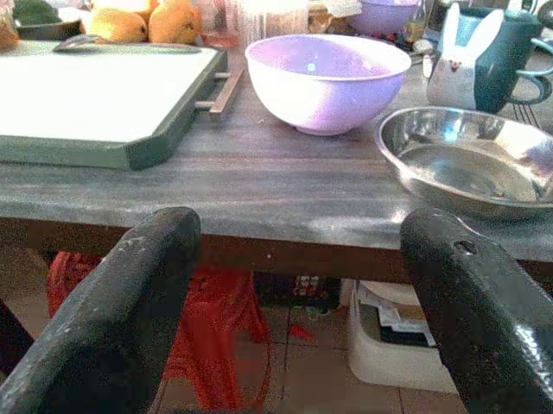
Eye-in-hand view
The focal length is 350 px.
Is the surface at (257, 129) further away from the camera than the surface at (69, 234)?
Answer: yes
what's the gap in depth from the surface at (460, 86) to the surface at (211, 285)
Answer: approximately 18.0 centimetres
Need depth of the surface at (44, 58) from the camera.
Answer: approximately 41.7 centimetres
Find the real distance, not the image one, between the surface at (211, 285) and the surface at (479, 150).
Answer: approximately 37.5 centimetres
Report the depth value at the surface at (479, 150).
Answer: approximately 28.6 centimetres
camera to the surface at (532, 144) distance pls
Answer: approximately 26.7 centimetres
